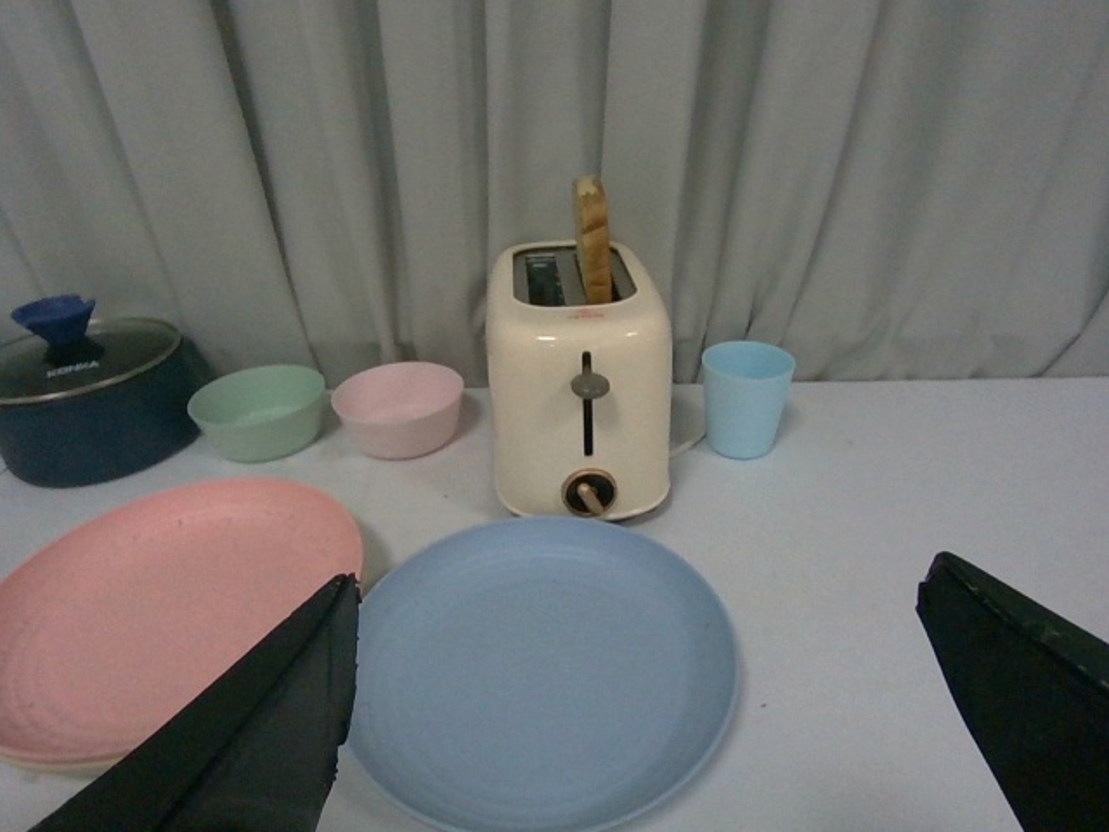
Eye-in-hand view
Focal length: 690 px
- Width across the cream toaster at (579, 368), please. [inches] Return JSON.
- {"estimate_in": 5.0}
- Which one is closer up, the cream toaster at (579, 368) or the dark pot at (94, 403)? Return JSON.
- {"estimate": "cream toaster"}
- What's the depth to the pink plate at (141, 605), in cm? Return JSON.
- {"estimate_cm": 46.1}
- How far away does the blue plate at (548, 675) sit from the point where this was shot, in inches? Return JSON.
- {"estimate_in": 15.9}
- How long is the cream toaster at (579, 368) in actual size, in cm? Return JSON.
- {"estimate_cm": 19.0}
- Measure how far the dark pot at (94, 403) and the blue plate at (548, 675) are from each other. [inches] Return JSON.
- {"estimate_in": 17.5}
